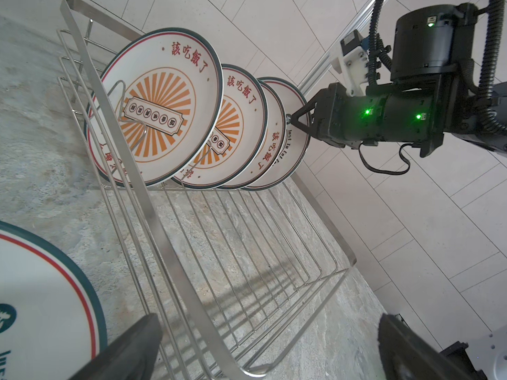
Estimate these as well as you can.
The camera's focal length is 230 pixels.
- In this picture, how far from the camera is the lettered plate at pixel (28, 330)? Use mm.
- Depth: 153 mm.
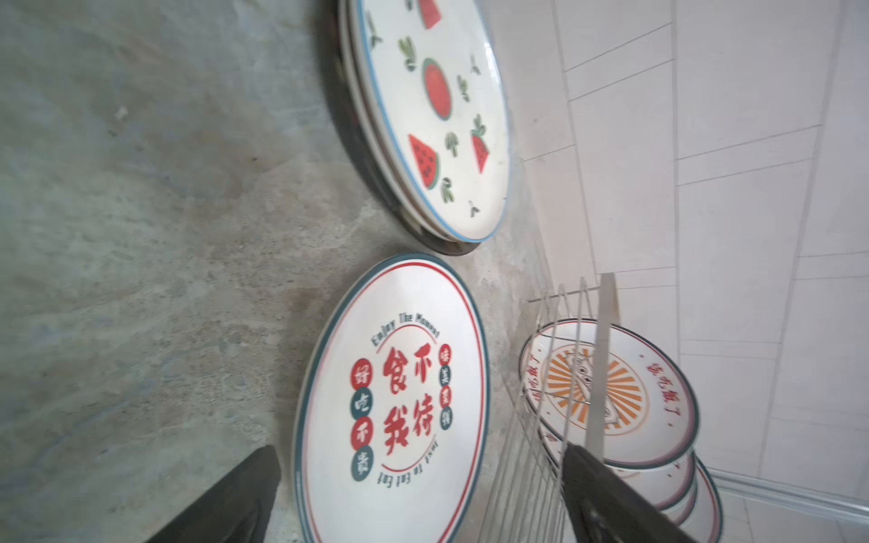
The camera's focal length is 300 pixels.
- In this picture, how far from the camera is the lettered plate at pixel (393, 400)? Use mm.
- Depth: 205 mm.
